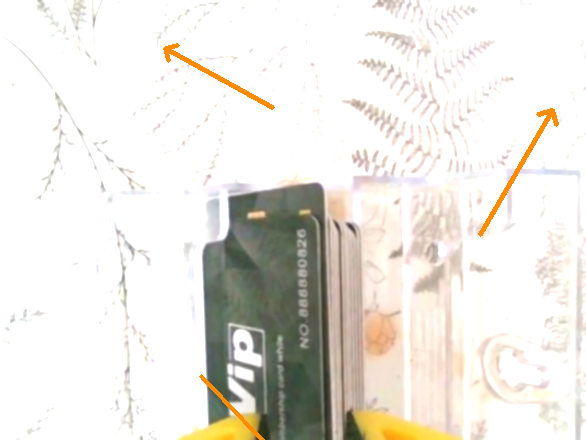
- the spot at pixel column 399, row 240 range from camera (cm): 20.8
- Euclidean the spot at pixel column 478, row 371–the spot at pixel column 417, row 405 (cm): 3.9
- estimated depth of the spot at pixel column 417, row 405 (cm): 21.0
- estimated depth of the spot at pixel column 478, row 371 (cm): 22.7
